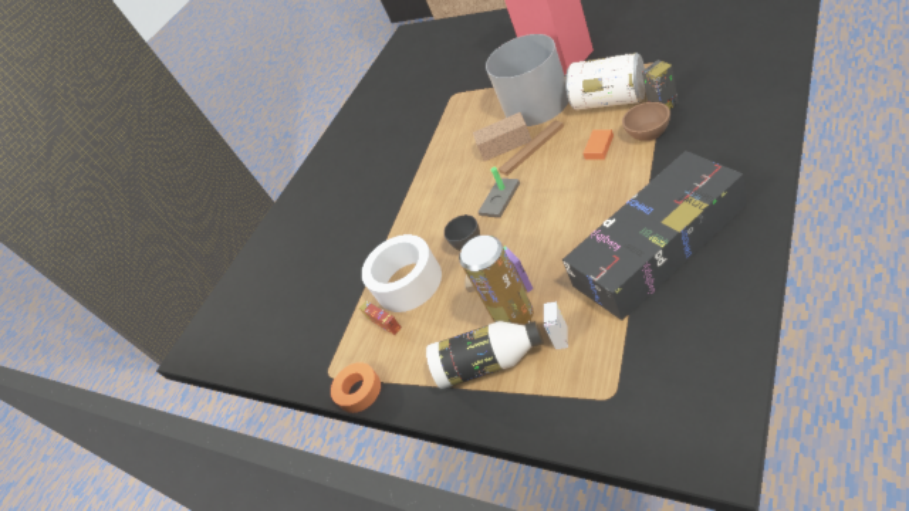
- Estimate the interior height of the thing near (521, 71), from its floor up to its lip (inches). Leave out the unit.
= 3.6
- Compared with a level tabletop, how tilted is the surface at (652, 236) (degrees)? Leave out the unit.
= 0
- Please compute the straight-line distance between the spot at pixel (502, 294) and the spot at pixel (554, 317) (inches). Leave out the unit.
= 2.6
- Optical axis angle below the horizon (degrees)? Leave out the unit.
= 42
